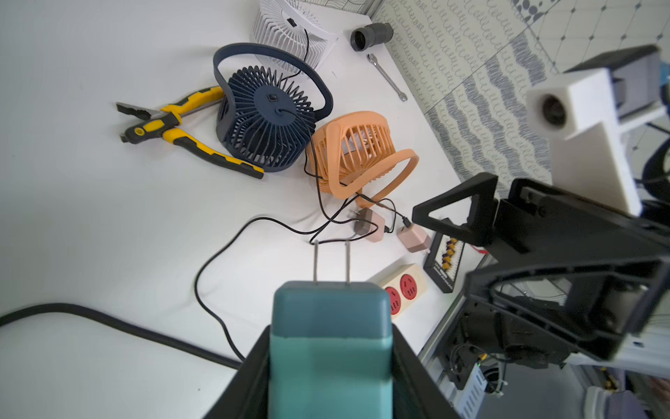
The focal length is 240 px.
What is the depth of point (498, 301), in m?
0.130
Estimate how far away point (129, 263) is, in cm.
23.8
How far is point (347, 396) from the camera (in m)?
0.074
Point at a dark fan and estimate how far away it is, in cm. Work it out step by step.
Pixel: (268, 118)
Endpoints: (239, 158), (286, 52)
Size in the image = √((286 − 239)² + (158 − 52)²) = 116 px
True size ≈ 16.0 cm
Distance from the camera = focal length × true size ÷ size in the image = 240 × 16.0 ÷ 116 = 33.1 cm
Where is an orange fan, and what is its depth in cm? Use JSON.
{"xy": [357, 156], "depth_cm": 33.8}
